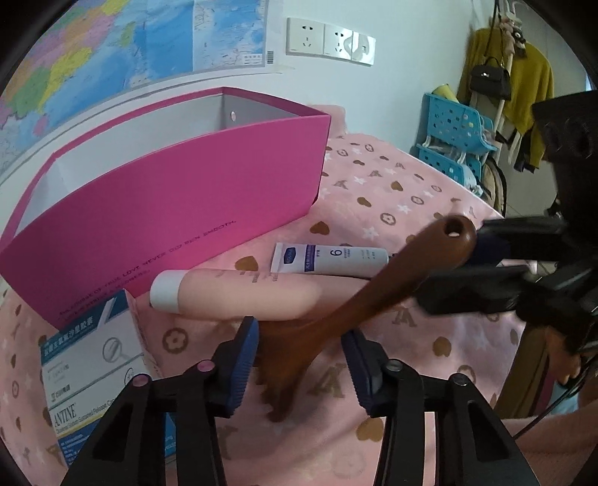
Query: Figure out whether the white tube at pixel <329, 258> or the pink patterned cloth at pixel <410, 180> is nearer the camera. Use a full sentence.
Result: Between the pink patterned cloth at pixel <410, 180> and the white tube at pixel <329, 258>, the one closer to the camera is the white tube.
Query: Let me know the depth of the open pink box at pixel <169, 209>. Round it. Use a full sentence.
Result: The distance from the camera to the open pink box at pixel <169, 209> comes out to 0.13 metres.
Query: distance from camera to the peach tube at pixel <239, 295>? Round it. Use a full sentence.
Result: From where the picture was taken, the peach tube at pixel <239, 295> is about 0.13 metres away.
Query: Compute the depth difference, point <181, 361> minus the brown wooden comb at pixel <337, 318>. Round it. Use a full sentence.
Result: How much farther point <181, 361> is than the brown wooden comb at pixel <337, 318> from the camera: 0.03 metres.
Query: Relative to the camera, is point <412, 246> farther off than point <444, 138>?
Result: No.
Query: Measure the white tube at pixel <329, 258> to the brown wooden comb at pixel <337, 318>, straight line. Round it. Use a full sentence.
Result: The brown wooden comb at pixel <337, 318> lies at a distance from the white tube at pixel <329, 258> of about 0.08 metres.
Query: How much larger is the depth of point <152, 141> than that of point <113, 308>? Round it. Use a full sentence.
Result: Along the optical axis, point <152, 141> is offset behind point <113, 308> by 0.13 metres.
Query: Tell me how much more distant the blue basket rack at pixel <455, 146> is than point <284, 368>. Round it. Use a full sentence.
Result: Taking point <284, 368> as the reference, the blue basket rack at pixel <455, 146> is farther away by 0.48 metres.
